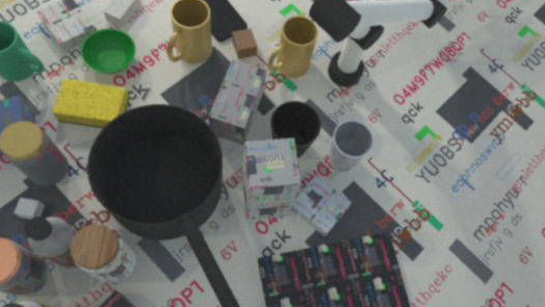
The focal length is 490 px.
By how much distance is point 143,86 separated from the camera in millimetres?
945

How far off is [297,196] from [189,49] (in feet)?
1.118

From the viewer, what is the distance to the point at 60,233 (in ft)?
2.309

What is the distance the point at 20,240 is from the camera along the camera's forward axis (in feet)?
2.701

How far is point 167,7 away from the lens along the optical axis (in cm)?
101.8

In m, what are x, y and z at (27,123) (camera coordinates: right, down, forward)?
(-0.362, -0.045, 0.762)

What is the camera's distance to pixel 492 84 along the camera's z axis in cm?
101.5

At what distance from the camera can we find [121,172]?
875mm

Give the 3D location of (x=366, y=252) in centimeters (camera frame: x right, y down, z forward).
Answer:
(16.6, 17.3, 84.4)

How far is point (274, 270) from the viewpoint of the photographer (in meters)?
0.821

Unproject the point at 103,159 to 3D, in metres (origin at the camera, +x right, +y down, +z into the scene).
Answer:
(-0.272, 0.010, 0.823)

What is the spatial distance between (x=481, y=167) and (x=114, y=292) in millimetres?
698

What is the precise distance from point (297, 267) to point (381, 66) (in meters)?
0.458

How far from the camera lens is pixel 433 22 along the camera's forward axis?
0.957m

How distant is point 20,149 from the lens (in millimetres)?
746
